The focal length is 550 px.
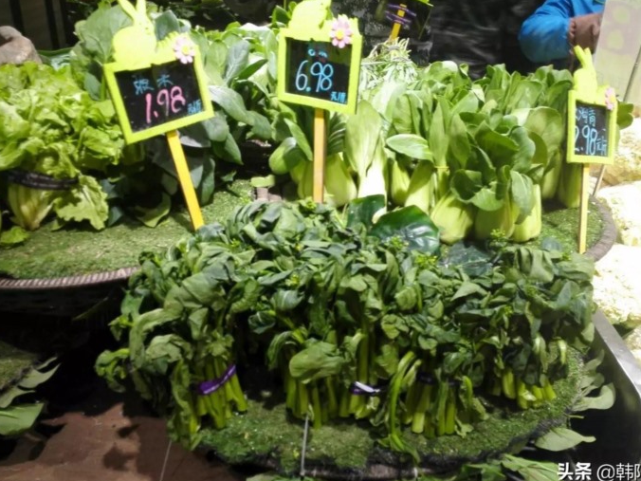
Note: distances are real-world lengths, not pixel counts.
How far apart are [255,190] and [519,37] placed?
1.20 metres

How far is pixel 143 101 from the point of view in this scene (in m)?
1.09

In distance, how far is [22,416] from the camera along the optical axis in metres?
1.25

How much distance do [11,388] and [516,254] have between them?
1132mm

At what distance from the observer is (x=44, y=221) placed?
4.30 ft

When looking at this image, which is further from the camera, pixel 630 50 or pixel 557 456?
pixel 630 50

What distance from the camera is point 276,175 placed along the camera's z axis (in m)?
1.52

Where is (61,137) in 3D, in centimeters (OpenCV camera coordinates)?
(-57, -23, 122)

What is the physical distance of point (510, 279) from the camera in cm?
96

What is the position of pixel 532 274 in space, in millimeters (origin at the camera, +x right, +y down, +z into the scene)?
(373, 60, 969)

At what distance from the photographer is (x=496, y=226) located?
1.27m

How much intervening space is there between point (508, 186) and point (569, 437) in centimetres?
52

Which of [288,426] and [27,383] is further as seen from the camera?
[27,383]

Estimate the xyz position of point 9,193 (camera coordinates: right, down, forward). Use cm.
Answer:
(-69, -11, 124)

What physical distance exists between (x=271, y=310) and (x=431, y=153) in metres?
0.61

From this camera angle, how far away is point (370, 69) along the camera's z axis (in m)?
1.76

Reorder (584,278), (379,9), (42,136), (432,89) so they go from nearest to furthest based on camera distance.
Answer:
1. (584,278)
2. (42,136)
3. (432,89)
4. (379,9)

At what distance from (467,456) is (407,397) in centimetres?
15

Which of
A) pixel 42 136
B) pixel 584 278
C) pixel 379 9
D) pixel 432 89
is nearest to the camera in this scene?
pixel 584 278

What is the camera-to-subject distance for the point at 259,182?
1.47 meters

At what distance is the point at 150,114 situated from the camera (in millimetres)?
1110

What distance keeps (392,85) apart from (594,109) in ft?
1.70

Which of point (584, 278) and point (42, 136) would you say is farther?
point (42, 136)
